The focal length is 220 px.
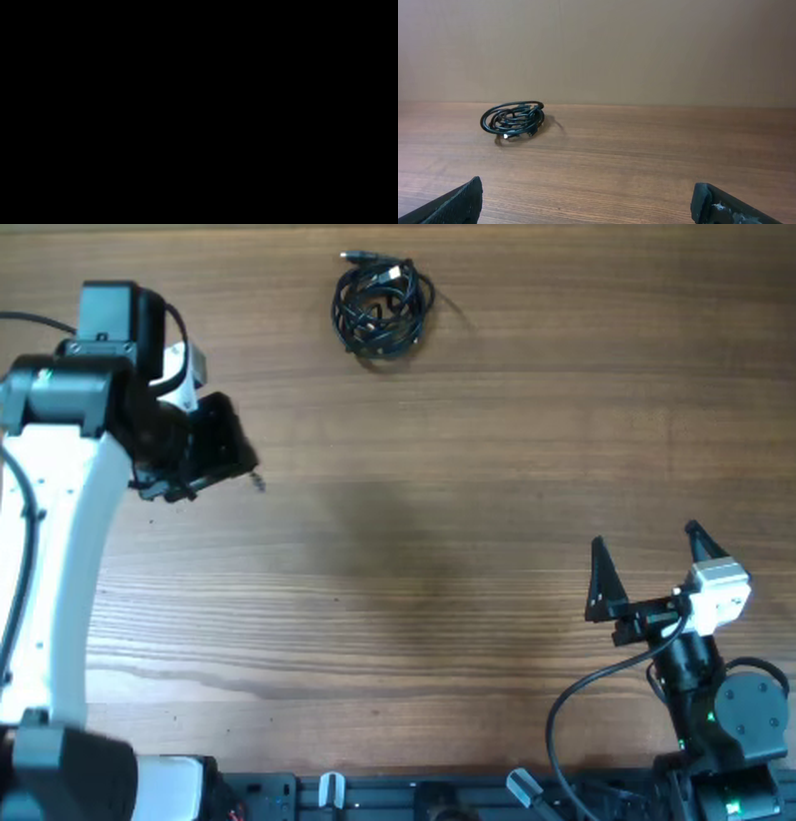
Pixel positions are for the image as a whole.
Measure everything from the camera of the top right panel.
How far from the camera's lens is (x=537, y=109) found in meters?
0.539

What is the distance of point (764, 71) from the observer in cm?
54.4

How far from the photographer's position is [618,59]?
1.923ft

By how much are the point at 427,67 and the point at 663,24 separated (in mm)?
718

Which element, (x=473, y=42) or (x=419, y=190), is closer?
(x=419, y=190)

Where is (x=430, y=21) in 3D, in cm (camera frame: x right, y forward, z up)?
(-48.0, 62.1, 26.1)

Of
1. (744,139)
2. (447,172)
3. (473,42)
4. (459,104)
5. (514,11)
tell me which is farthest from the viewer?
(459,104)

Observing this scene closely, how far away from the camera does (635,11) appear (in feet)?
1.746

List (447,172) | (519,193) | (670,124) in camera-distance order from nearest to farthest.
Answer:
(519,193)
(447,172)
(670,124)

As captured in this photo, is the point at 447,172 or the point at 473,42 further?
the point at 473,42

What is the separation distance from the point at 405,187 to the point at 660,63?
589 millimetres

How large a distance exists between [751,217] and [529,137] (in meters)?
0.478

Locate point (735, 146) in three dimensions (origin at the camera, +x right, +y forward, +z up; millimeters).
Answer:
(266, 432, -67)

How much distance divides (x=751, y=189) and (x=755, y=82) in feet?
1.100

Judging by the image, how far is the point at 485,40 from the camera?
623mm

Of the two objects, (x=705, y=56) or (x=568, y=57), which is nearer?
(x=705, y=56)

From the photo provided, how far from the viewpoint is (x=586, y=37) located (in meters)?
0.577

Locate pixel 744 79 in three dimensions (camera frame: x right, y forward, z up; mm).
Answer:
(366, 558, 81)

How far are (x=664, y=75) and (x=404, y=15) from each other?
2.489 feet

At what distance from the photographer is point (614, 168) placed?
0.391 meters

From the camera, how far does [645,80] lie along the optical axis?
23.53 inches

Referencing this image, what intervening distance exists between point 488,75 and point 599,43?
1.164ft

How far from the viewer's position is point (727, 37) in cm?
52.6
